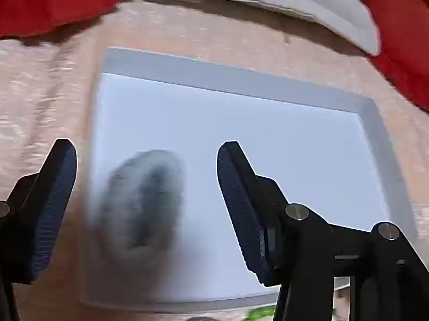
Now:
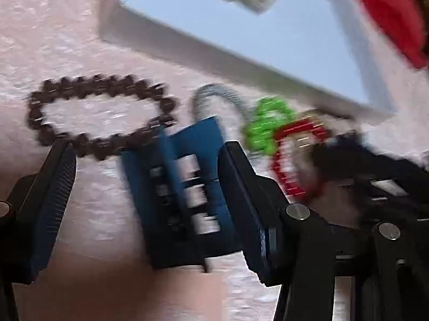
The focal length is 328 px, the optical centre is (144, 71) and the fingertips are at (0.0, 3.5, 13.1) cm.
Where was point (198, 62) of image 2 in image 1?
[178, 308]
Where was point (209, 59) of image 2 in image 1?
[190, 305]
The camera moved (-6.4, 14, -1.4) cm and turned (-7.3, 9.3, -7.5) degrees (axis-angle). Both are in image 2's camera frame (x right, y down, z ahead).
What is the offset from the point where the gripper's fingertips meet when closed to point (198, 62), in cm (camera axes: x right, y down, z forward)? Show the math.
Same point in image 1: (178, 308)
Lens distortion: too large to triangulate
Depth ~ 21.0 cm
Right of the camera = (x - centre x) * depth / focal length = (198 - 144) * 21.0 / 328 = 3.5 cm
Down from the camera = (y - centre y) * depth / focal length = (62 - 71) * 21.0 / 328 = -0.6 cm
From the fingertips = (right, down, depth) - fingertips = (3.5, -0.6, 21.0) - (0.0, 3.5, 13.1) = (3.5, -4.1, 7.9) cm
Between the fingers? no
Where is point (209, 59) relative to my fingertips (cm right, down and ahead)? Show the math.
Same point in image 1: (190, 305)
Lens distortion: too large to triangulate
Depth ~ 20.7 cm
Right of the camera = (x - centre x) * depth / focal length = (209 - 144) * 20.7 / 328 = 4.1 cm
Down from the camera = (y - centre y) * depth / focal length = (59 - 71) * 20.7 / 328 = -0.8 cm
From the fingertips = (right, down, depth) - fingertips = (4.1, -0.8, 20.7) - (0.0, 3.5, 13.1) = (4.1, -4.3, 7.6) cm
Between the fingers? no
